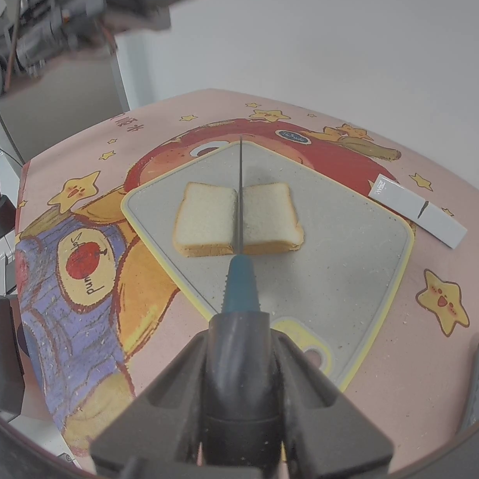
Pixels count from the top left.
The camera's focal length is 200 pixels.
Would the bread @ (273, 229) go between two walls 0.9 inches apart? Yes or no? No
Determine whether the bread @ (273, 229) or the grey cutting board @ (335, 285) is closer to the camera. The grey cutting board is the nearer one.
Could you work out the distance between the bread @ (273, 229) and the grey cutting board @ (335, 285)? ~2.6 inches
